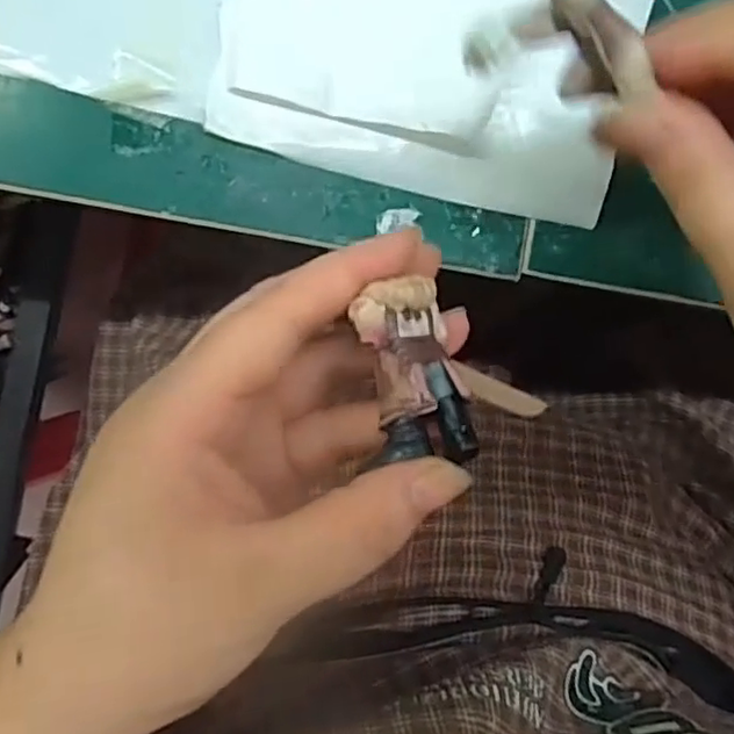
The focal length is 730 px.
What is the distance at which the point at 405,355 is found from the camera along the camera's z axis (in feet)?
0.630

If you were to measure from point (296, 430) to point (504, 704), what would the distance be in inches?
4.43

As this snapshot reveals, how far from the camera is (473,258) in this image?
250mm

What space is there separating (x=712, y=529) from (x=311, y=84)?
0.321m

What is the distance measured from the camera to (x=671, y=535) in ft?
1.206

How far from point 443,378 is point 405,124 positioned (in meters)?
0.089

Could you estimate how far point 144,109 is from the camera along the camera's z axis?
0.234 m

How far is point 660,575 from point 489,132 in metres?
0.229

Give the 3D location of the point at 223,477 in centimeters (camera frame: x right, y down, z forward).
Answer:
(-3.4, 2.6, 18.0)

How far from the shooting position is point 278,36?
0.754 ft

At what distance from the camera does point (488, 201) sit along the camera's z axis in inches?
9.74

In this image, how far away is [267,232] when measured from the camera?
0.243m

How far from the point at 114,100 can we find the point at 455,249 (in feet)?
0.395

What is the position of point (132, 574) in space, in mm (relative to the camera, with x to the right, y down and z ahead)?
(-55, 49, 182)

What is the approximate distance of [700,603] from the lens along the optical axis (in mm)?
338

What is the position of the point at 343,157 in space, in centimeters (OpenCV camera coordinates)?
(-0.7, -7.1, 24.1)

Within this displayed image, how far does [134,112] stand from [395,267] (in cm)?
10.5

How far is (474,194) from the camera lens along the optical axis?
0.807ft
